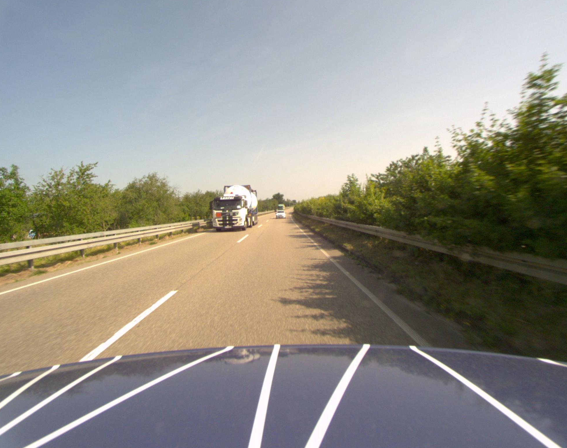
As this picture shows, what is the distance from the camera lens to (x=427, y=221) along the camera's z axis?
5751 millimetres

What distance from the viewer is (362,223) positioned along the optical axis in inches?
418

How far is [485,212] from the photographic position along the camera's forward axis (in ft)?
12.3

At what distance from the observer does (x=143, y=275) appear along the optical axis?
7.23m

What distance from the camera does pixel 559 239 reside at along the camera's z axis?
2.87m

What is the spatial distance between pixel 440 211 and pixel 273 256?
5700 mm

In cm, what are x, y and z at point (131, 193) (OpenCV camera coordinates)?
(-2729, -548, 4628)

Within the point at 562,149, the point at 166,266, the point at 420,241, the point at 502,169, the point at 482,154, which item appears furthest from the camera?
the point at 166,266

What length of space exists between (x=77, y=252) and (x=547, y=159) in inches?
469

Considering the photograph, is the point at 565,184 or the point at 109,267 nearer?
the point at 565,184

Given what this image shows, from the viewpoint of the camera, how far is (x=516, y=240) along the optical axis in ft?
12.7

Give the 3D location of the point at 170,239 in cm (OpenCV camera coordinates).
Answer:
(-736, 100, 1699)

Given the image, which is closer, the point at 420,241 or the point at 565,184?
the point at 565,184

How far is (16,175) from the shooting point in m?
28.6

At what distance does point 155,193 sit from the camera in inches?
1945

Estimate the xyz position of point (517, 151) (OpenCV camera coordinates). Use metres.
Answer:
(3.54, -1.10, 4.06)

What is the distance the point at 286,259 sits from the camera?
901 centimetres

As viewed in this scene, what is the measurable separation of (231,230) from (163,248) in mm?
10026

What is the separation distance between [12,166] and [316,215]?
34.0 m

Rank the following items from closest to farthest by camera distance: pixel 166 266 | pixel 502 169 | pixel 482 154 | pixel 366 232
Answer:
1. pixel 502 169
2. pixel 482 154
3. pixel 166 266
4. pixel 366 232

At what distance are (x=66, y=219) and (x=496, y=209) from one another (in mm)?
35195

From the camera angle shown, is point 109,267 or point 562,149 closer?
point 562,149

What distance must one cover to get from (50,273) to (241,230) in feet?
46.1
